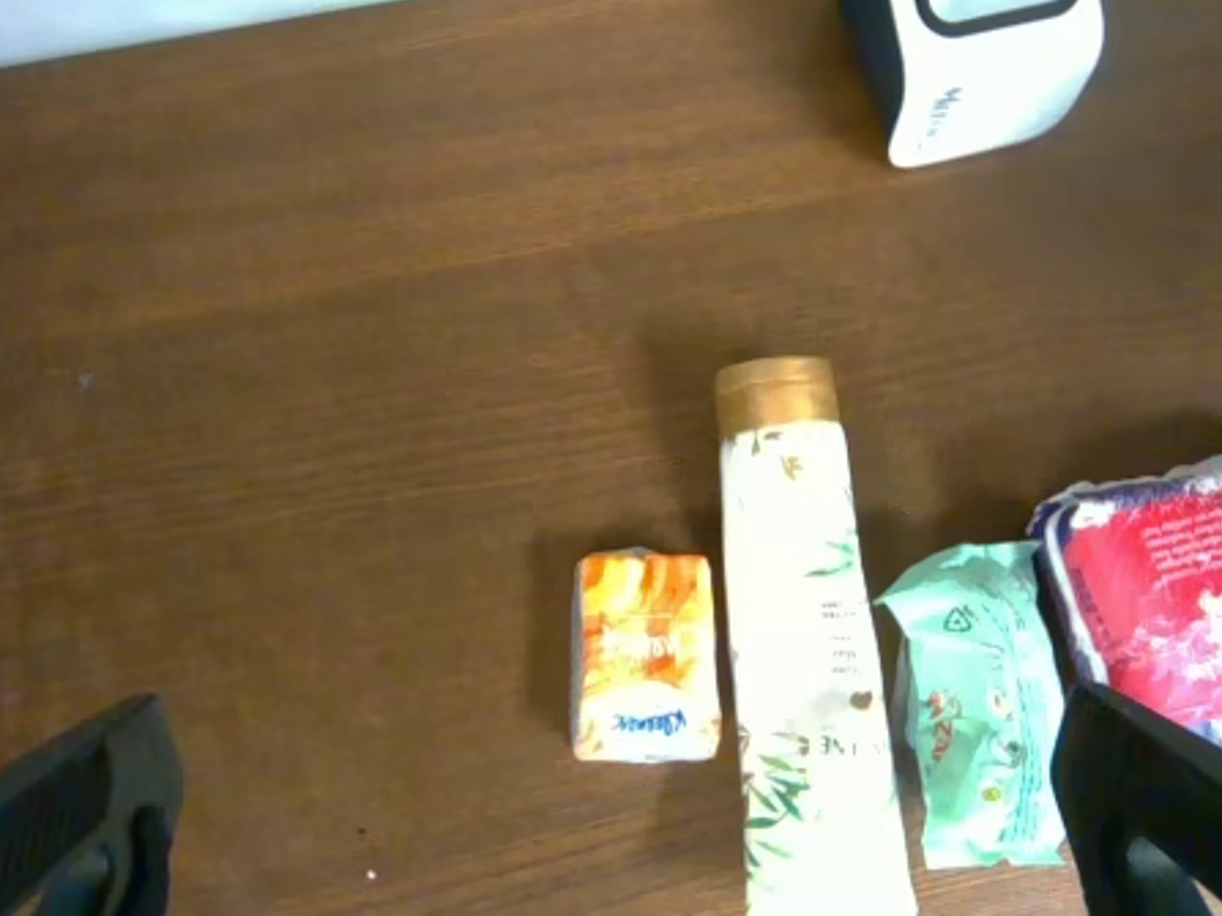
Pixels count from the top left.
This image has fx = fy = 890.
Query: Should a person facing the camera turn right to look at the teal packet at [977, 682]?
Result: No.
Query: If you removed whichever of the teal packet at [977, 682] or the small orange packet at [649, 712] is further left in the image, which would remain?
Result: The teal packet.
